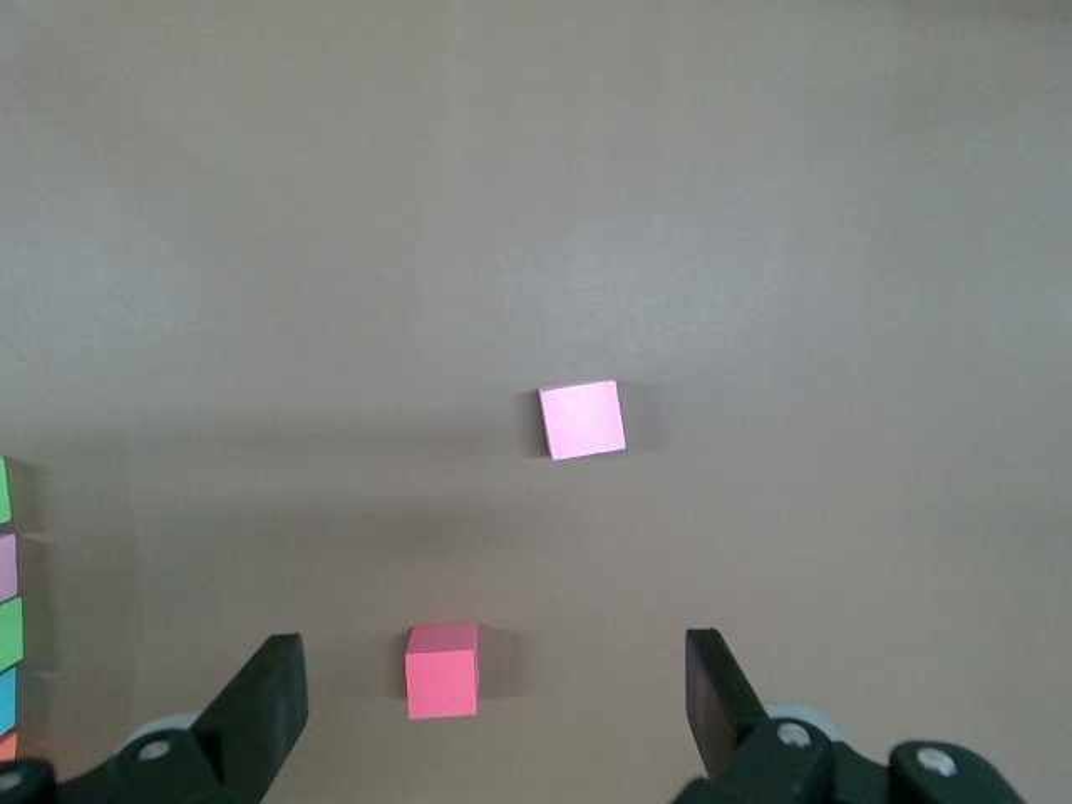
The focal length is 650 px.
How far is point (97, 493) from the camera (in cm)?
59.5
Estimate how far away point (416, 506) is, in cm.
60.5
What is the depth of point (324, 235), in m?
0.585
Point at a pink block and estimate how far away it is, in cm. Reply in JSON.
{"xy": [441, 654], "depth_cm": 55.7}
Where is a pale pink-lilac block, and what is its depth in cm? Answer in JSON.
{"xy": [9, 551], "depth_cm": 59.3}
